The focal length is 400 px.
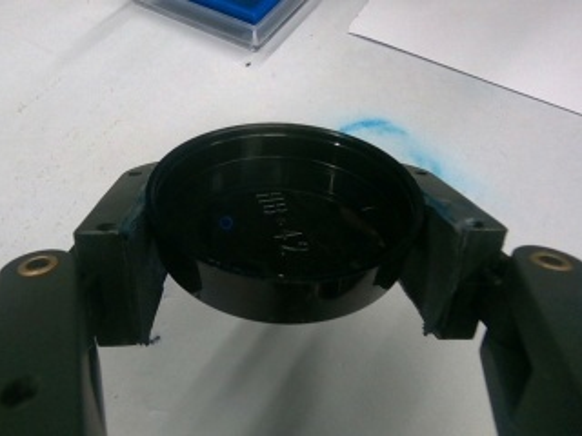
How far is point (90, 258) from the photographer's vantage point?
0.065 m

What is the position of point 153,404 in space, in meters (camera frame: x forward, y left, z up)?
(0.119, 0.043, -0.058)

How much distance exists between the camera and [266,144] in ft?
0.296

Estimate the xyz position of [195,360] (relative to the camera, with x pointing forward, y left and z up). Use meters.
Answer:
(0.125, 0.031, -0.046)

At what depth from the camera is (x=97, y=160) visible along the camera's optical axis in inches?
6.44

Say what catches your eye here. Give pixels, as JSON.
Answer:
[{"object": "round black cap", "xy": [282, 229]}]

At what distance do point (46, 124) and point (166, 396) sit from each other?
0.446 feet

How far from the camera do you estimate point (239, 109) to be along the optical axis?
0.178 meters

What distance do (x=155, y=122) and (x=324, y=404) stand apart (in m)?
0.134

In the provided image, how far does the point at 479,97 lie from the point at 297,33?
0.093m

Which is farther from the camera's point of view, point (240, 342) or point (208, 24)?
point (208, 24)

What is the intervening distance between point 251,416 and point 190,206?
7.1 centimetres

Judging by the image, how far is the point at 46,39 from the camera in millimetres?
203

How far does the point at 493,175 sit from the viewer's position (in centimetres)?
16.2

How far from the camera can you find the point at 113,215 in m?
0.070

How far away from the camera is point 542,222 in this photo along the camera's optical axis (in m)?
0.152

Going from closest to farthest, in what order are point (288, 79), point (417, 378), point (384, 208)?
1. point (384, 208)
2. point (417, 378)
3. point (288, 79)

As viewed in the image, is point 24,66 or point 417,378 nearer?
point 417,378
